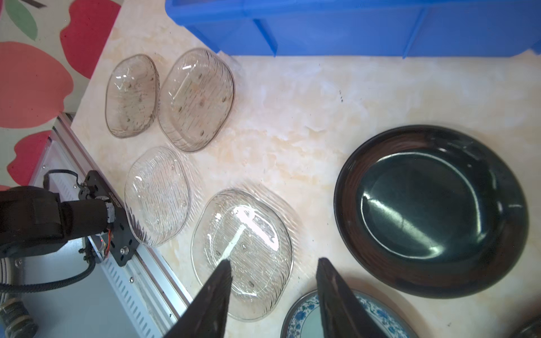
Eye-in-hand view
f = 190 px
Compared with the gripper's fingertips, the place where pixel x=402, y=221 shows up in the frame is higher.
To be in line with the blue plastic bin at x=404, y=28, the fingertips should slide 119mm right.
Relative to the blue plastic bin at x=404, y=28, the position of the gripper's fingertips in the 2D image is lower.
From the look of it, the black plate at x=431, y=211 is 186mm from the camera.
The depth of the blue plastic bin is 168mm.
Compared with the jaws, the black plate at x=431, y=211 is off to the right.
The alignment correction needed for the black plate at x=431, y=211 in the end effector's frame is 157mm right and 38mm down.
